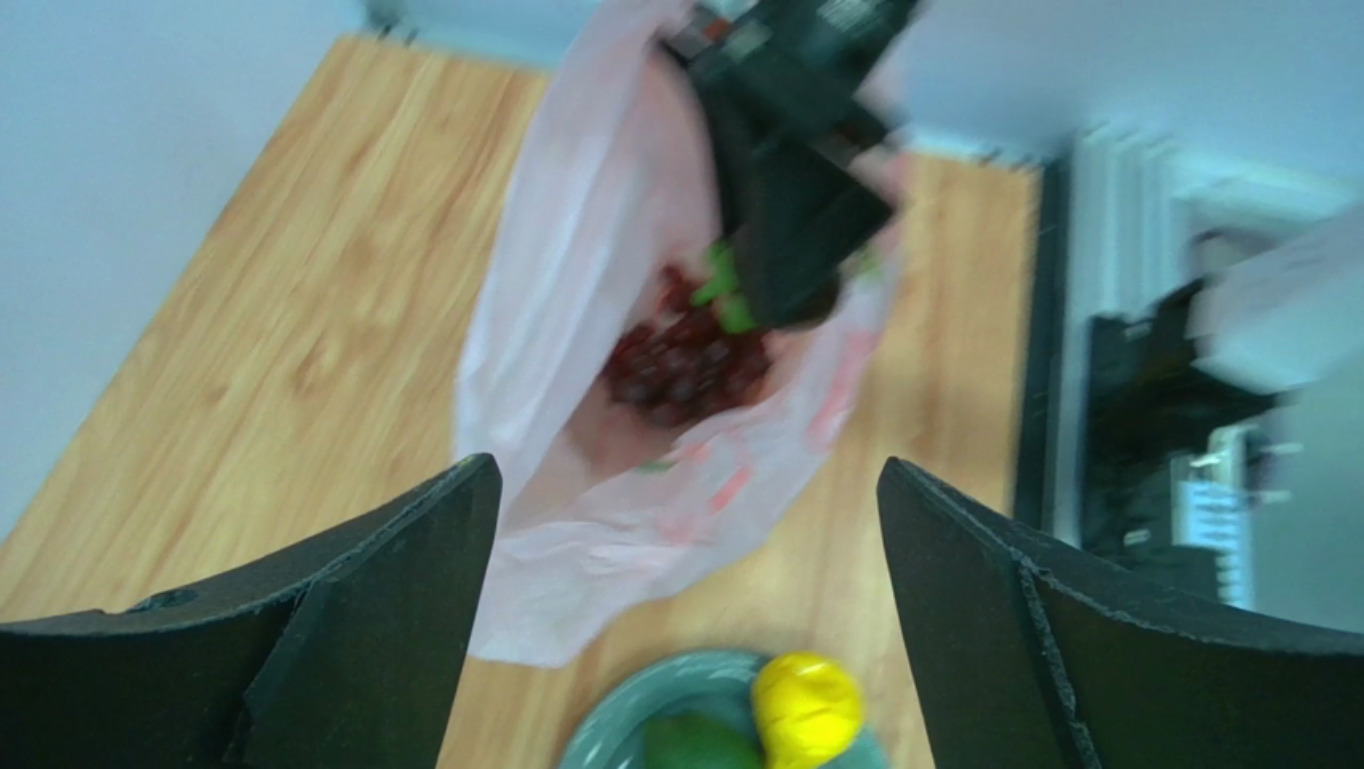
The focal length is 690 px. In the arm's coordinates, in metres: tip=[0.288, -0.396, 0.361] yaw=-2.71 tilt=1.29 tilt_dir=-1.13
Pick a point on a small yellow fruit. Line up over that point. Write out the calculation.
Small yellow fruit: pixel (807, 697)
Where the gripper would land: (705, 624)
Offset right in the image ≈ 0.058 m
Offset up in the image ≈ -0.044 m
Image right, in the arm's axes = (cos(yaw), sin(yaw)) = (cos(-2.71), sin(-2.71)) = (-0.908, -0.418)
Image up, in the arm's axes = (-sin(yaw), cos(yaw)) = (0.418, -0.908)
Move = offset right × image right + offset up × image up = 0.058 × (-0.908, -0.418) + (-0.044) × (0.418, -0.908) = (-0.071, 0.016) m
Goal = tip + move = (0.288, -0.396) + (-0.071, 0.016) = (0.217, -0.380) m
Length of the move = √((-0.071)² + 0.016²) = 0.073 m
Lined up before moving (within 0.02 m)? 0.073 ≥ 0.02, so no
